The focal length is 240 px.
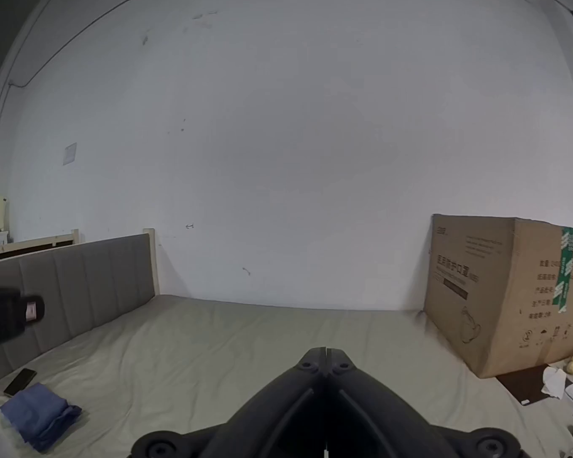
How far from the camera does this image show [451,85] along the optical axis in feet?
3.088

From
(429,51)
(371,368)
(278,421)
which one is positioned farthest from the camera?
(429,51)

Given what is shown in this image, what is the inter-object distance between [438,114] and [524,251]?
34.25 inches

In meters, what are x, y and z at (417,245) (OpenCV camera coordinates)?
(0.633, 0.072, 1.047)

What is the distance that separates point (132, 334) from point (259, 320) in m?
0.545

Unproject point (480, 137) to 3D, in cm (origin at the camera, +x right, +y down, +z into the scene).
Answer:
(99.9, -52.3, 93.1)

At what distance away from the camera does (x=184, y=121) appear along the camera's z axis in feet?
4.041

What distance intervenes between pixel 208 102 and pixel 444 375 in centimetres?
160.9

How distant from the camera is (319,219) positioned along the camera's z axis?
3.702 ft

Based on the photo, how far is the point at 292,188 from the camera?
1143 millimetres

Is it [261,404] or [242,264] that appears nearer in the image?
[261,404]

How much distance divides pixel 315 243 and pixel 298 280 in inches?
7.92

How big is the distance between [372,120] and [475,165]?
588 mm

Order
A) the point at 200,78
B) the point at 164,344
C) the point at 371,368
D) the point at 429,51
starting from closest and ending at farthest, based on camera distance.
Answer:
the point at 371,368, the point at 164,344, the point at 429,51, the point at 200,78

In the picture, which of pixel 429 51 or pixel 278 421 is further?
pixel 429 51

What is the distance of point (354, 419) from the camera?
60 mm

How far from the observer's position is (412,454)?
3.5 cm

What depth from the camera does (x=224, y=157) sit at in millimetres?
1198

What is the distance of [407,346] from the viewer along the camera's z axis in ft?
2.313

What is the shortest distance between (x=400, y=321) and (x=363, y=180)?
676 millimetres

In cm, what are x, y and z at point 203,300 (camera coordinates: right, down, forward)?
(-45.1, 37.1, 120.8)

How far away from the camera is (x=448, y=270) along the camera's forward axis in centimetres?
81.0
